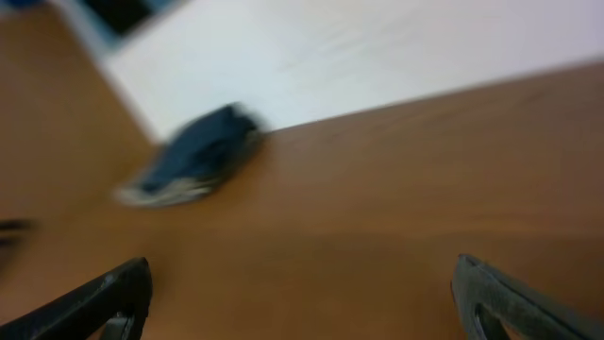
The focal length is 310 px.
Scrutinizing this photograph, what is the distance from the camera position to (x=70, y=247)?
668 millimetres

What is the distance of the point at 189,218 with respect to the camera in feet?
1.826

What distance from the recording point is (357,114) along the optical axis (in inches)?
25.29

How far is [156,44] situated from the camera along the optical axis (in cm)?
77.9

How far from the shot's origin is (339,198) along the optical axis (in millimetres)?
425

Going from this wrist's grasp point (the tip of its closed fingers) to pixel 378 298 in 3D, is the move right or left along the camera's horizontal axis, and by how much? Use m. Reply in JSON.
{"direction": "right", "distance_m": 0.072}

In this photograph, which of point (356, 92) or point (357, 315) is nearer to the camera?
point (357, 315)

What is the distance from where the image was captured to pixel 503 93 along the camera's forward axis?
479 mm

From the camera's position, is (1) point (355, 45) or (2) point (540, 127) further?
(1) point (355, 45)

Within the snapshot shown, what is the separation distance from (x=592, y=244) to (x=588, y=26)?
34.8 cm

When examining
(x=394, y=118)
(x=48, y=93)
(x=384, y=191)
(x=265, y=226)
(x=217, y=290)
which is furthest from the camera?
(x=48, y=93)

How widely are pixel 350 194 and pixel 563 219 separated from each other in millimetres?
225

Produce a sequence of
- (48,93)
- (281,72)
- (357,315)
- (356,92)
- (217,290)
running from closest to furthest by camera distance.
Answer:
1. (357,315)
2. (217,290)
3. (356,92)
4. (281,72)
5. (48,93)

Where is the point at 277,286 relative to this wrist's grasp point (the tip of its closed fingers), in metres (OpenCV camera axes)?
(-0.023, 0.095, 0.242)

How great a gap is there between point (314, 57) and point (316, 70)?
27mm

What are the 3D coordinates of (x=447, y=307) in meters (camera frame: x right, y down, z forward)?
(0.120, 0.112, 0.245)

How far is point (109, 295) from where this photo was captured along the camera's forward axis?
0.076m

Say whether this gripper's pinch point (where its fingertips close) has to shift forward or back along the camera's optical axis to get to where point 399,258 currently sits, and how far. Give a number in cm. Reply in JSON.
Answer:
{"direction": "forward", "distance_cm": 20.8}

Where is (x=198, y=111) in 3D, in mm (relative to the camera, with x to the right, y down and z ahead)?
(-282, -159, 858)

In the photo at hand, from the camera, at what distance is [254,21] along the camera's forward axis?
62.0 cm

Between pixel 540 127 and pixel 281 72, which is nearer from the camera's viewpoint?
pixel 540 127

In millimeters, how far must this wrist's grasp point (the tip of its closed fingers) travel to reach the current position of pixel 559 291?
236

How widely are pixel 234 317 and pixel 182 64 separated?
2.166 ft

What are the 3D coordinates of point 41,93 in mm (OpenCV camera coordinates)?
(-728, -213, 855)

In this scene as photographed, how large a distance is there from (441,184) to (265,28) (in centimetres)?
46.0

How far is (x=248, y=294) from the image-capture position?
344 millimetres

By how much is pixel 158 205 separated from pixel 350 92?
0.477 metres
